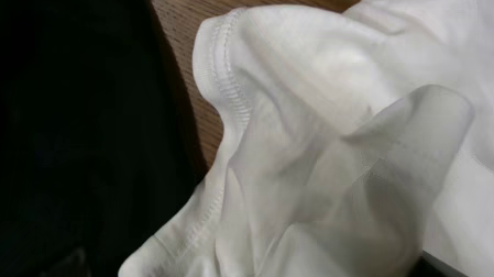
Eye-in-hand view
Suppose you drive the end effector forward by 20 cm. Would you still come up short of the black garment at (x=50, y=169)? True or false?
false

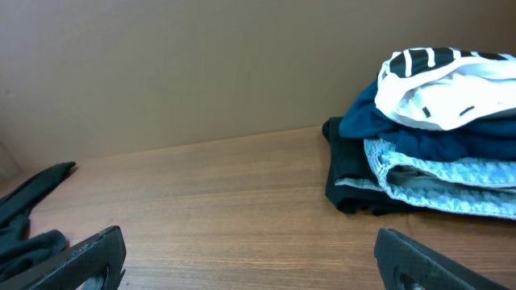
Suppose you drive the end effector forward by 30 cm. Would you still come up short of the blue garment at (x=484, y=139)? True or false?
false

